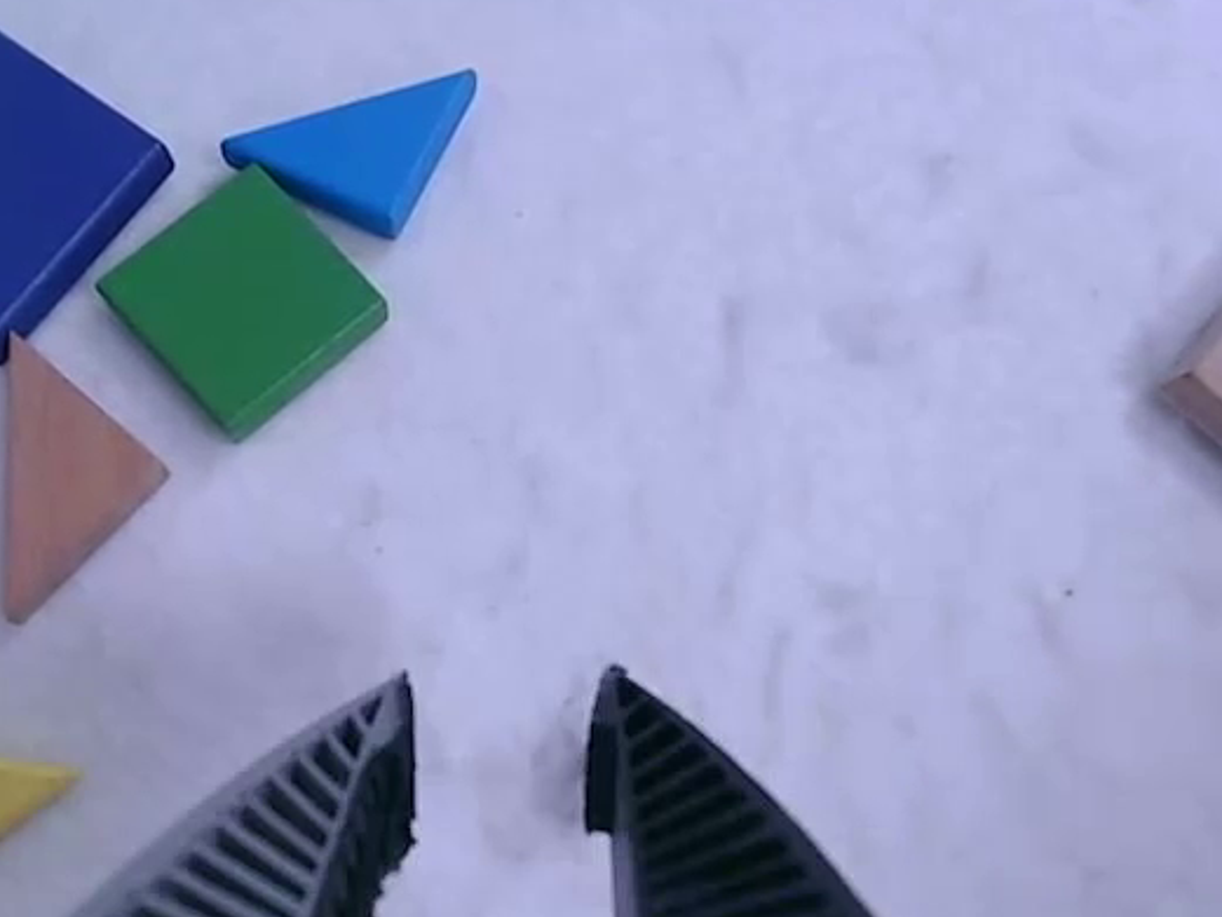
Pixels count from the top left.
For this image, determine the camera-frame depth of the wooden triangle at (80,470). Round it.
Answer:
7 inches
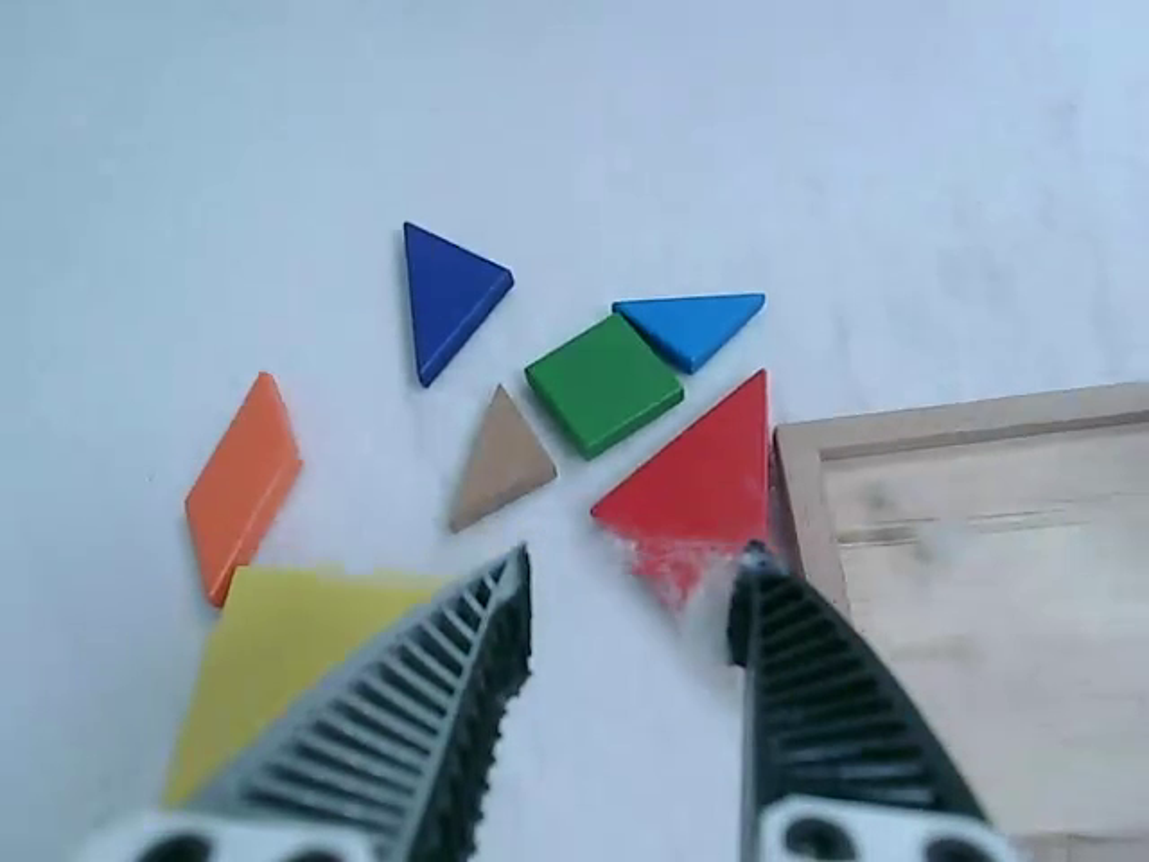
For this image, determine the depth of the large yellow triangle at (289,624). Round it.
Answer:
8 inches
